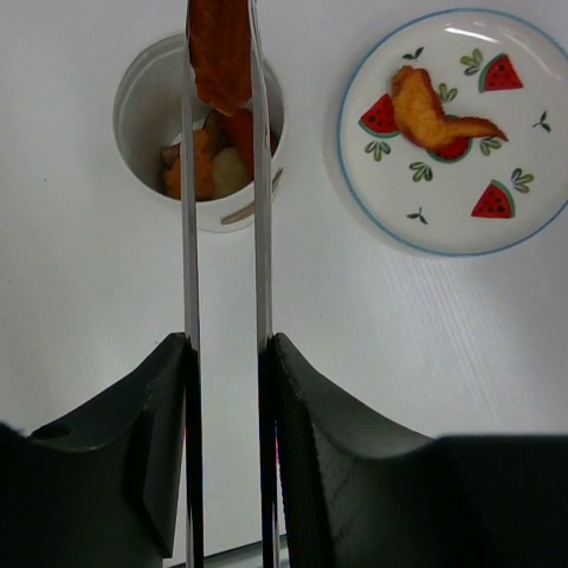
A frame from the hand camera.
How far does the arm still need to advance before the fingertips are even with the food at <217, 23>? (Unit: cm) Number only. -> 12.0
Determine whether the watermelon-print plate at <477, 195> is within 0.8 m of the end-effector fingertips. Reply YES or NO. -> YES
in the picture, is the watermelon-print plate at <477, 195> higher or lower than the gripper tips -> higher
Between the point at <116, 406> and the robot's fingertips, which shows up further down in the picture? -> the point at <116, 406>
